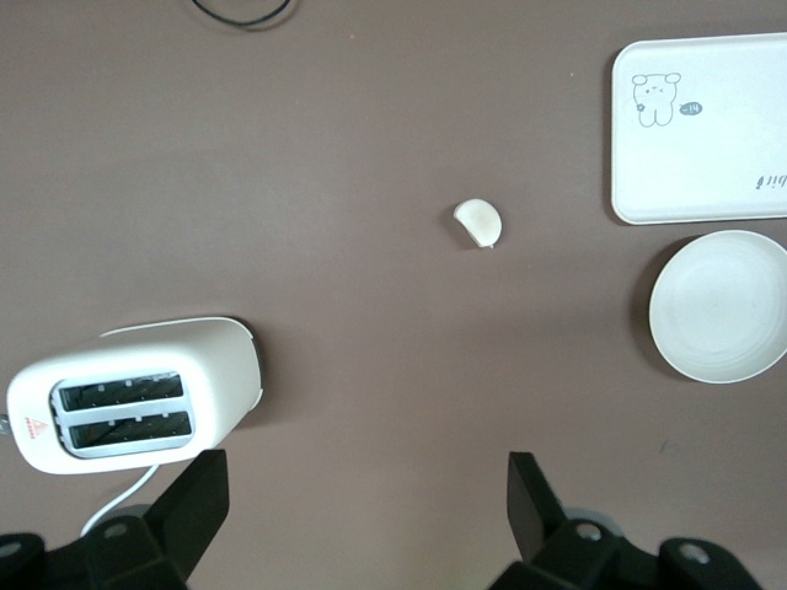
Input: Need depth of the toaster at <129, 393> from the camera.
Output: Somewhere near 51 cm.
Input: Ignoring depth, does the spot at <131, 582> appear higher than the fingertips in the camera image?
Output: No.
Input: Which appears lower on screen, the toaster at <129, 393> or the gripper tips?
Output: The gripper tips are lower in the picture.
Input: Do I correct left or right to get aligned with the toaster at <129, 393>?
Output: Left for the toaster at <129, 393>.
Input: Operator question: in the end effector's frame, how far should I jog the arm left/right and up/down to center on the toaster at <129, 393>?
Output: The gripper should go 28 cm to the left and 7 cm down.
